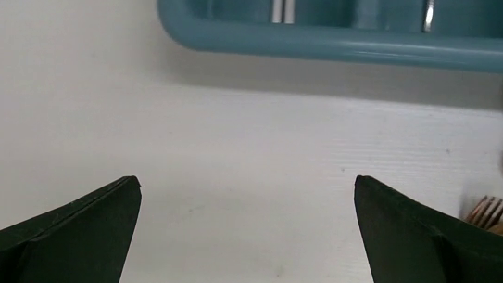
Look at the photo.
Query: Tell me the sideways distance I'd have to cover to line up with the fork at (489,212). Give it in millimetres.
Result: My estimate is 201 millimeters right.
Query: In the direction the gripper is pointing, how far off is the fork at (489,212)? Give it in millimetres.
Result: Approximately 64 millimeters.
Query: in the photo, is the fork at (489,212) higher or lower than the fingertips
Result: The fork at (489,212) is lower in the photo.
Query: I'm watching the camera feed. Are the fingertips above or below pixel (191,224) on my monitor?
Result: The fingertips appear above pixel (191,224) in the camera image.
